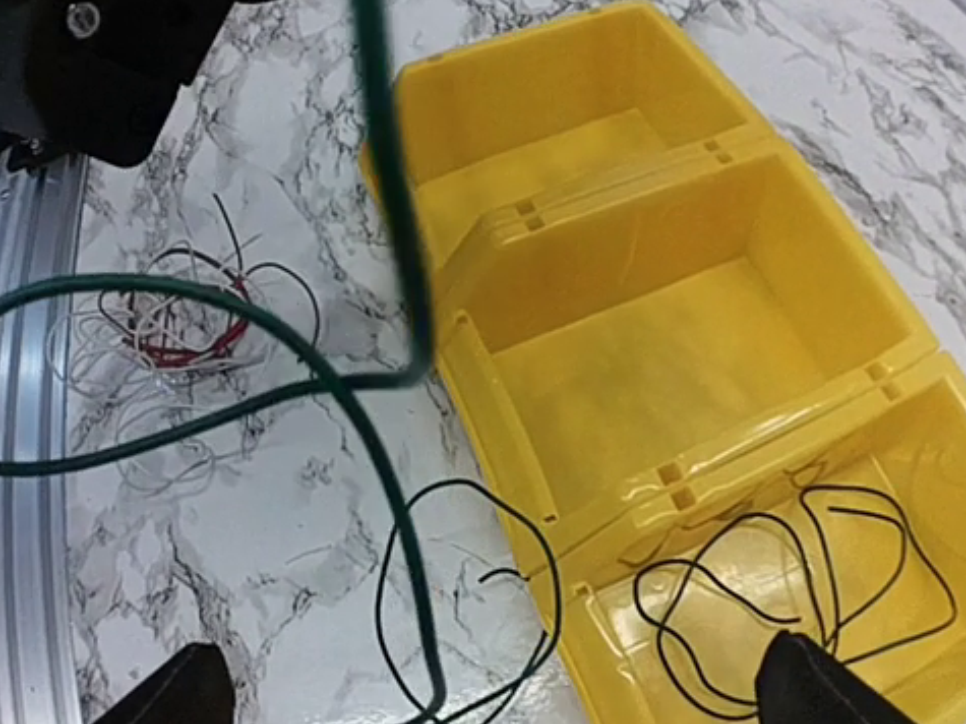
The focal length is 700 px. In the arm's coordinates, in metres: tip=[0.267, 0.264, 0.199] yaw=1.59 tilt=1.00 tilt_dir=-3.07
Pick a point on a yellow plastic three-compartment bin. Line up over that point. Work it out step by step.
Yellow plastic three-compartment bin: at (678, 338)
Spot straight below the gripper: (537, 703)
Gap right in the picture: about 0.074 m
Gap up in the picture: about 0.162 m
Picture right, in the arm's axes = (cos(yaw), sin(yaw)) = (cos(1.59), sin(1.59)) = (-0.019, 1.000)
Picture up, in the arm's axes = (-sin(yaw), cos(yaw)) = (-1.000, -0.019)
Move = gap right * picture right + gap up * picture up = 0.074 * (-0.019, 1.000) + 0.162 * (-1.000, -0.019) = (-0.163, 0.071) m
New position = tip + move = (0.267, 0.264) + (-0.163, 0.071) = (0.104, 0.335) m
Length of the move = sqrt((-0.163)^2 + 0.071^2) = 0.178 m
Already lined up (within 0.02 m)? 0.178 >= 0.02, so no
